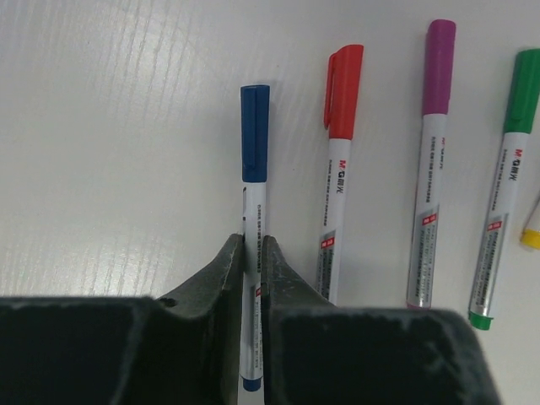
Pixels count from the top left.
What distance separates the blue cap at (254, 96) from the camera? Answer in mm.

137

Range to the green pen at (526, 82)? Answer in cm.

15.5

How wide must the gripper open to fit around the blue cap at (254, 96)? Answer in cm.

1.1

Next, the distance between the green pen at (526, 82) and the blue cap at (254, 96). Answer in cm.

13.0

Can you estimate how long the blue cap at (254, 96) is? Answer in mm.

41

